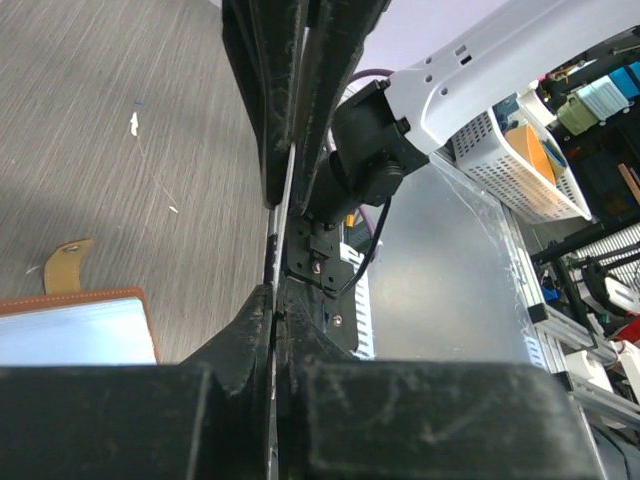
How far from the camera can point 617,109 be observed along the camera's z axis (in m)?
3.158

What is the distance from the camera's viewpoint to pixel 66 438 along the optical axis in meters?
0.029

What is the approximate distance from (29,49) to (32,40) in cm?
1.2

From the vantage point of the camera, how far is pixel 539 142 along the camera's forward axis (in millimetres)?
893

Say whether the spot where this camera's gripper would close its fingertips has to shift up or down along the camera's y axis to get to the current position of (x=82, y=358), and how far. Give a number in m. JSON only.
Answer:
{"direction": "down", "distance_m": 0.053}

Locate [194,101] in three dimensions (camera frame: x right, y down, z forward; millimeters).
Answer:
(-132, -145, 442)

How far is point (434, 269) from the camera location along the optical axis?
1.990ft

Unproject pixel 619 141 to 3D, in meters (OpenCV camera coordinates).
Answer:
(2.125, -0.702, 3.278)

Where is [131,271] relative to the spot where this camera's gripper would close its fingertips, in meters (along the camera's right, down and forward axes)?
(-0.122, 0.004, 0.158)

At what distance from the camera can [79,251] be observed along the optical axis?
0.883 feet

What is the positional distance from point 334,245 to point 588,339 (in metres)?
0.602

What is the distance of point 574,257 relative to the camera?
9.935ft

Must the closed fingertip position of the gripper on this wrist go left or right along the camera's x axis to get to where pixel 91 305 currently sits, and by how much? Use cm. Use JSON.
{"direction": "left", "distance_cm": 13.0}

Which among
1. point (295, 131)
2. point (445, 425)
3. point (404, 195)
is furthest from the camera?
point (404, 195)

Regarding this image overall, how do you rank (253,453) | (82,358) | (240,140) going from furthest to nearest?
(240,140), (82,358), (253,453)

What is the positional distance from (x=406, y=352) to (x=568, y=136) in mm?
3628

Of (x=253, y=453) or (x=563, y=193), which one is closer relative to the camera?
(x=253, y=453)

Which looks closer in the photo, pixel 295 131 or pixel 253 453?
pixel 253 453

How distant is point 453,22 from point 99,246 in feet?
1.894

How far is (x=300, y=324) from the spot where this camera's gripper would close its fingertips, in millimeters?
48

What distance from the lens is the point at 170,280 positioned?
325mm

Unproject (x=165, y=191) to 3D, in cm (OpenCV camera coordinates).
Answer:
(-13.4, -4.2, 36.2)

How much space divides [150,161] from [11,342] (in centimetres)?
19.2

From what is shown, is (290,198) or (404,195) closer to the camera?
(290,198)

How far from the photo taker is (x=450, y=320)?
572mm

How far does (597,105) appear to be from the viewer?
323.4cm

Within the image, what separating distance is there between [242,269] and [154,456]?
0.356 metres
